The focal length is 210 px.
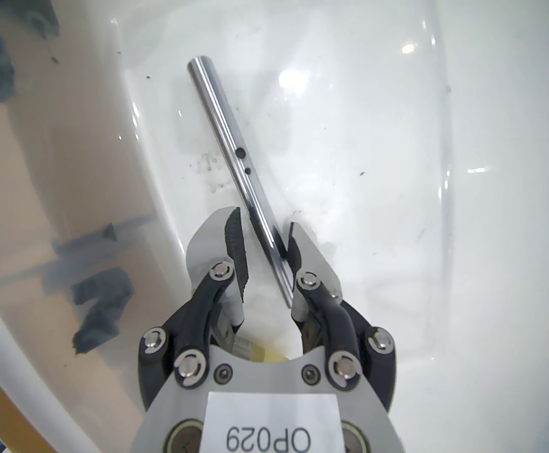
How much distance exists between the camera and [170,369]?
0.216 feet

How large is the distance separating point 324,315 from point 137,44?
168mm

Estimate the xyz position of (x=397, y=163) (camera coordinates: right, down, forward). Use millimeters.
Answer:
(75, -39, 115)

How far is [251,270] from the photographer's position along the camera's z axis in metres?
0.140

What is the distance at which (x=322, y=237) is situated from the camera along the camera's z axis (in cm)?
13.0

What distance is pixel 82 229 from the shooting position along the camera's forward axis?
0.084 metres

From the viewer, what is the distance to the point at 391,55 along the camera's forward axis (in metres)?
0.101

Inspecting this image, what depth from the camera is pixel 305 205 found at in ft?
0.412

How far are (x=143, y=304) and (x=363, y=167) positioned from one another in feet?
0.470

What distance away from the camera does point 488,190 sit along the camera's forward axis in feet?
0.377

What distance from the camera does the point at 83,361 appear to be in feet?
0.238

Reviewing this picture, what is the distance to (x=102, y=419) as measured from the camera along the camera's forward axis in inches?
2.88

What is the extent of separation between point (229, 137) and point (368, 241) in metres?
0.104

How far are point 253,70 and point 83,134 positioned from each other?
9.0 centimetres

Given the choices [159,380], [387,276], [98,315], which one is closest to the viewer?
[159,380]

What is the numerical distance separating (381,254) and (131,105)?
177mm

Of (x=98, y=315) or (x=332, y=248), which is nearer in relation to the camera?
(x=98, y=315)

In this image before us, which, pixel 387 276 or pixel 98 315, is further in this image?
pixel 387 276

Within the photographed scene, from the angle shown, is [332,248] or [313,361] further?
[332,248]

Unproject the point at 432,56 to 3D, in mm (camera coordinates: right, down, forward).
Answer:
(88, -92, 99)

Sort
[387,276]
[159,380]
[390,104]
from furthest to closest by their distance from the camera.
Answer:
[387,276] > [390,104] > [159,380]

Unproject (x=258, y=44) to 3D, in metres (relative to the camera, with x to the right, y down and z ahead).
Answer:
(-0.004, -0.098, 0.104)

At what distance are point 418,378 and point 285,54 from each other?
246 millimetres
